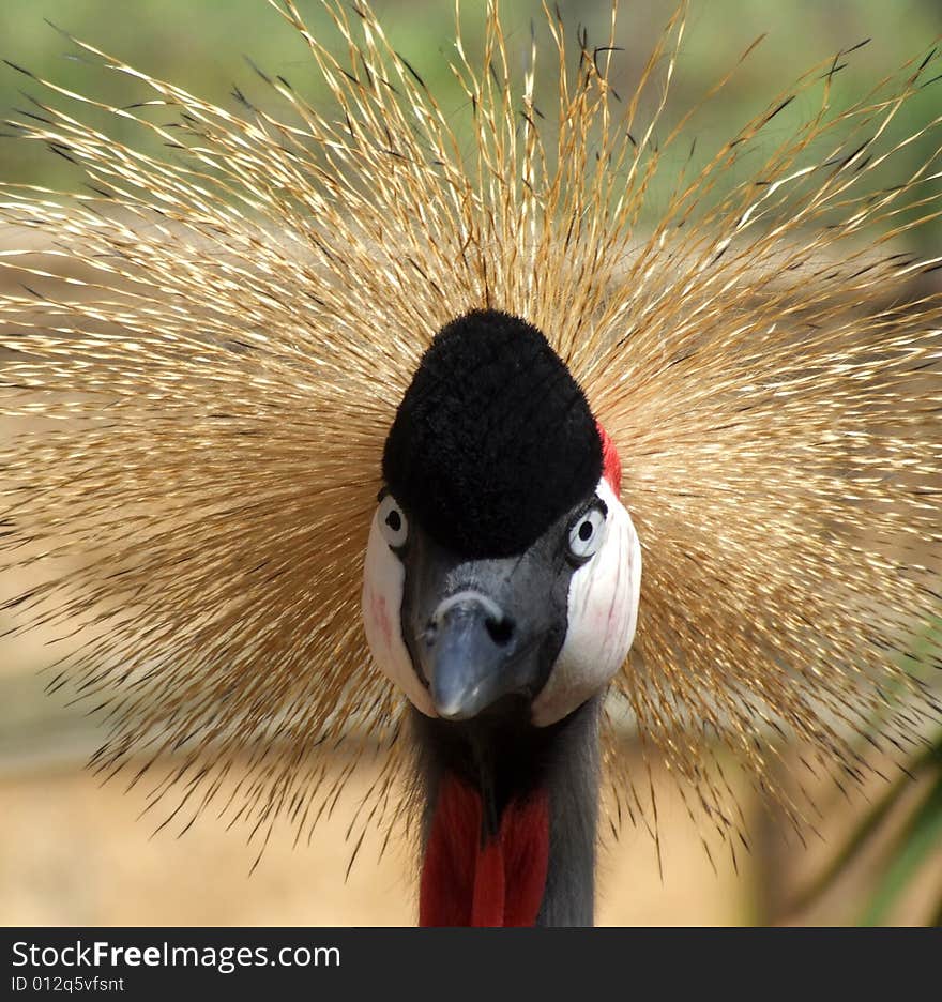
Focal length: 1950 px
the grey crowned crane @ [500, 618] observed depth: 44.2 cm.
